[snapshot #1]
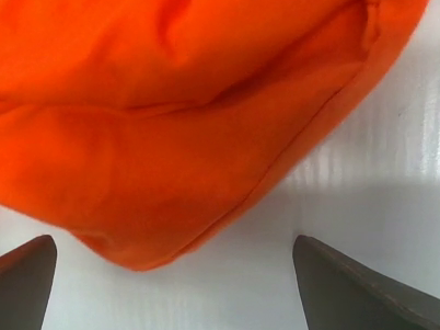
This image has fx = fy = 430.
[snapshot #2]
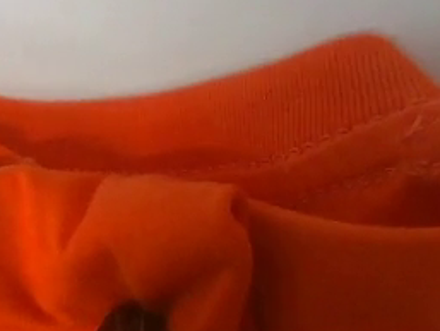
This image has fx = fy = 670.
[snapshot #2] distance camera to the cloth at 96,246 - 142 millimetres
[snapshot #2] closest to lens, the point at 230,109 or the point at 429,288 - The point at 429,288
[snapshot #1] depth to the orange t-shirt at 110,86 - 148 millimetres
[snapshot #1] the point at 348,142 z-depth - 153 millimetres
